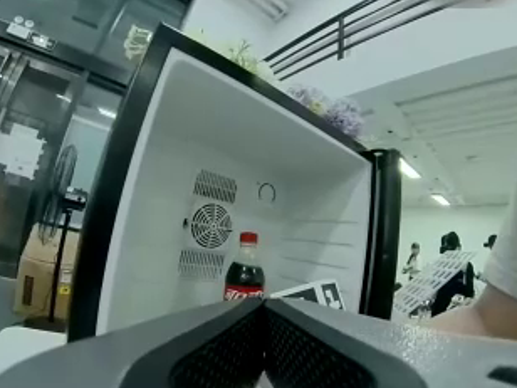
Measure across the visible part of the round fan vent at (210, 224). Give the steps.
True span ≈ 8.0 cm
Endpoints: (210, 204), (210, 247)
Span in pixels = 247 − 204 = 43 px
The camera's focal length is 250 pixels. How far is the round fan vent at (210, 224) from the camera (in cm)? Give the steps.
Depth = focal length × true span ÷ span in pixels = 250 × 8.0 ÷ 43 = 46.5 cm
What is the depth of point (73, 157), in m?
2.523
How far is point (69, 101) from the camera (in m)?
2.633
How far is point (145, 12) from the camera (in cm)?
321.0
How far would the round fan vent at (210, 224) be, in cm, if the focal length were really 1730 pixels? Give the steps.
Depth = focal length × true span ÷ span in pixels = 1730 × 8.0 ÷ 43 = 321.9 cm
